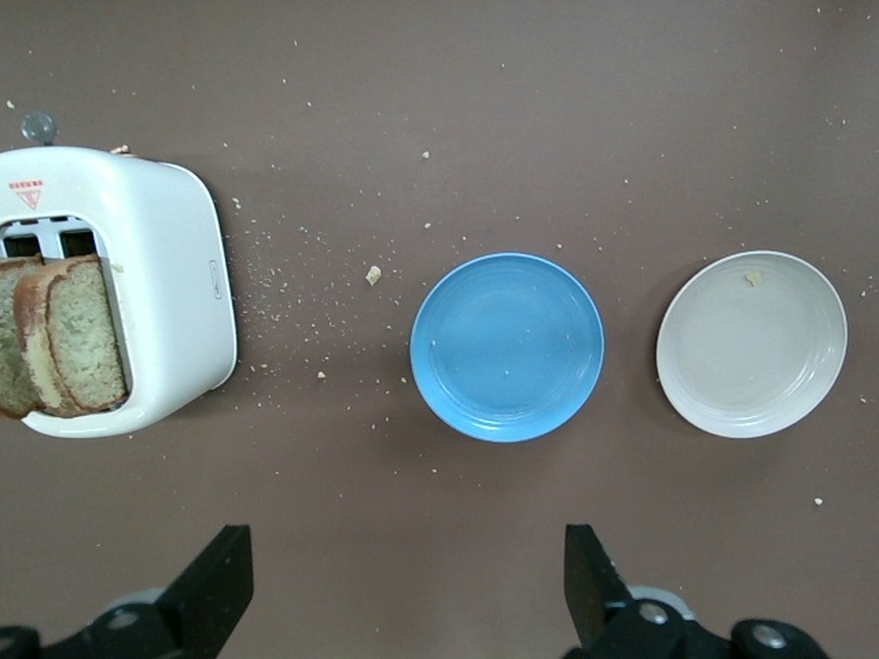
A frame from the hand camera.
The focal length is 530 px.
What is the camera-relative position of the white toaster, in cm, with the axes x forward, y left, z up?
(37.9, 26.8, 9.8)
Hey, could you tell me where the slice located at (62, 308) sits relative to the gripper camera? Give me x, y, z in cm, with the axes defined as x forward, y left, z up.
(34.6, 25.1, 1.8)
